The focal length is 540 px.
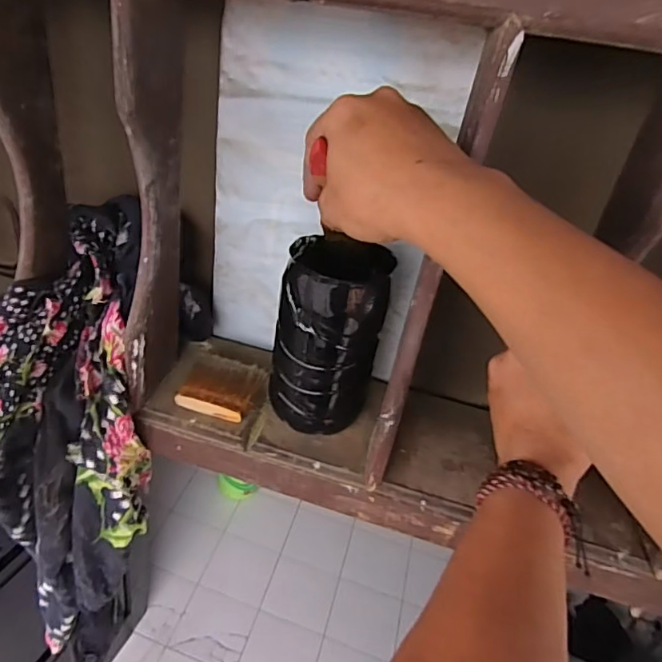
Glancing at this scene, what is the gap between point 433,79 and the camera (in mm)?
410

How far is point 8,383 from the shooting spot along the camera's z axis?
15.99 inches

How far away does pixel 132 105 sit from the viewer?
32.5cm

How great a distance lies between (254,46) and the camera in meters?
0.423

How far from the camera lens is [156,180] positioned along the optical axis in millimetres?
378

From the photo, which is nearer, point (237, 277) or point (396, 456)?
point (396, 456)

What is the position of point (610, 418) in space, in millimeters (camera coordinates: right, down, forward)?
(97, 31, 204)

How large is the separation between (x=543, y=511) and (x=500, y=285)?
0.149m

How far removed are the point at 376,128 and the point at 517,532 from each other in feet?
0.702

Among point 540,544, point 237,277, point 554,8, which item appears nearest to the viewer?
point 554,8

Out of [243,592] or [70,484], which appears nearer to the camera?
[70,484]

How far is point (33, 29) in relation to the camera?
372 mm

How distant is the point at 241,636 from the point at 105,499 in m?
2.117

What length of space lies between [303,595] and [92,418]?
2.294 m

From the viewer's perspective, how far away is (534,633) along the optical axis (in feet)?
0.843

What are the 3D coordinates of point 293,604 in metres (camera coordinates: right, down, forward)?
(-0.175, 1.200, 2.399)

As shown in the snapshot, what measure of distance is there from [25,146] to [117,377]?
0.631 feet

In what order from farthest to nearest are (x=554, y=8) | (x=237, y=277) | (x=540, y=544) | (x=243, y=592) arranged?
(x=243, y=592)
(x=237, y=277)
(x=540, y=544)
(x=554, y=8)

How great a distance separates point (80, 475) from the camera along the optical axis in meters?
0.440

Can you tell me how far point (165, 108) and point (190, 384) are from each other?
22.6 cm

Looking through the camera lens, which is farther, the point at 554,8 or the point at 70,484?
the point at 70,484

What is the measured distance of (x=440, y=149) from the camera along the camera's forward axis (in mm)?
260

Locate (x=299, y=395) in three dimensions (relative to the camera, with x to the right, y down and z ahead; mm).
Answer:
(-28, 53, 452)
